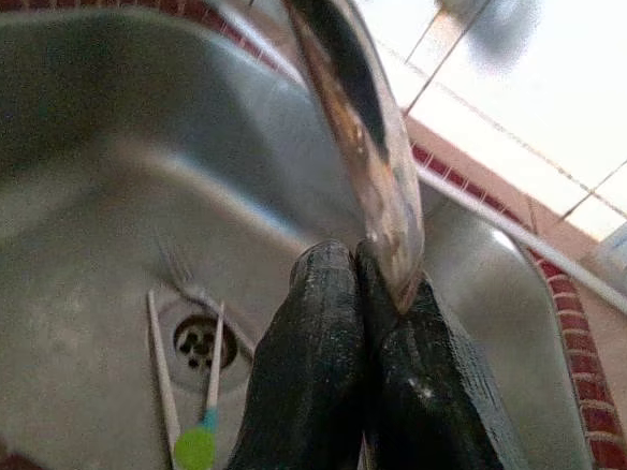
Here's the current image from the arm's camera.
Operator: Could you estimate how far the spot at pixel x=268, y=256 is from the camera? (in m) No need to be exact.
Robot: 0.41 metres
Operator: From the spot at pixel x=55, y=54, how far is the spot at pixel x=333, y=204? (in m) No need to be exact.
Robot: 0.24 metres
Operator: What depth does the camera see the sink near x=185, y=378 at? (in m) No need to be exact. (Use "can't see it" if it's out of view.)
Robot: 0.31 metres
